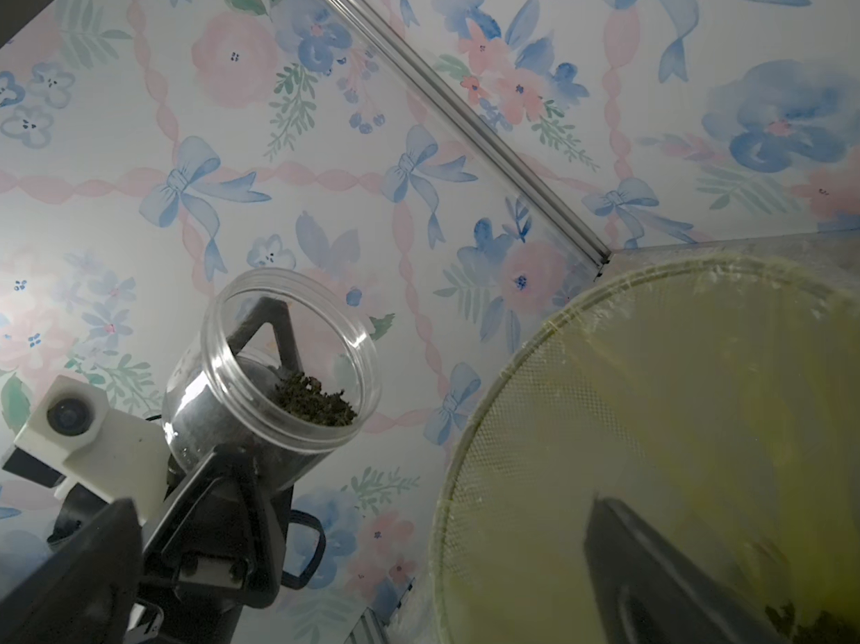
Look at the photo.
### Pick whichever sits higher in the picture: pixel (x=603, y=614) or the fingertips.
The fingertips are higher in the picture.

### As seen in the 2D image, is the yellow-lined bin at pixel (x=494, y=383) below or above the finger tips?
In the 2D image, the yellow-lined bin at pixel (x=494, y=383) is above the finger tips.

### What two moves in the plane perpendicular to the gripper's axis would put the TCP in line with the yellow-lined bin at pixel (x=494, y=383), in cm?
It's 9.5 centimetres to the right and 16.5 centimetres down.

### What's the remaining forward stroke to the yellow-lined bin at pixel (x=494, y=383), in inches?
Roughly 9.3 inches.

